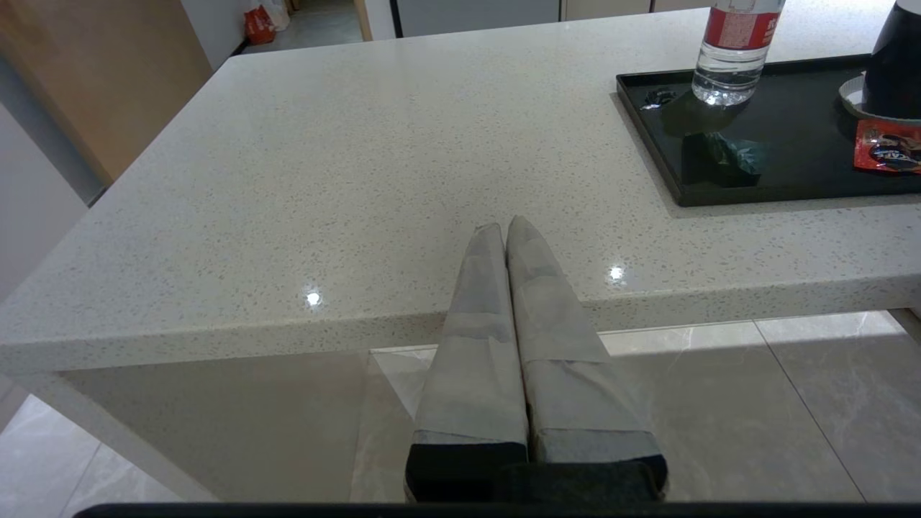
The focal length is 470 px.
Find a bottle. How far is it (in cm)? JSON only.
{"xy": [721, 80], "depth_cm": 48.8}
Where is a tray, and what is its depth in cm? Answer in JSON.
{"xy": [794, 119], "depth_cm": 47.0}
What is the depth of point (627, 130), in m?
0.492
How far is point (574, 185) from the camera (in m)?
0.432
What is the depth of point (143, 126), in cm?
201.3
